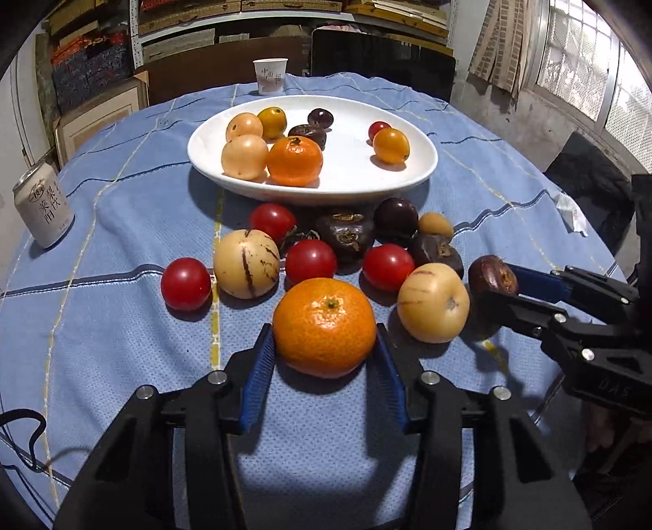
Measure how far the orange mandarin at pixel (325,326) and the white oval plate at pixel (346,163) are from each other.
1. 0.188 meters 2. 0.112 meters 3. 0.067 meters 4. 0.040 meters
1.
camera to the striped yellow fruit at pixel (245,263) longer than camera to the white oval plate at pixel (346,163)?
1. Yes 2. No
2.
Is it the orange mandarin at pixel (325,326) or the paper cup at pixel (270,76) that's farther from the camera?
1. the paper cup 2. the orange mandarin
1.
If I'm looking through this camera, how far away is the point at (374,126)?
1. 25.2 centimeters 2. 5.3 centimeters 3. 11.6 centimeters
1.
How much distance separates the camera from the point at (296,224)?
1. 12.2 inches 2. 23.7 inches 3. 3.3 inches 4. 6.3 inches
4.
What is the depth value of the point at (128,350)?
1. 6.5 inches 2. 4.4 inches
2.
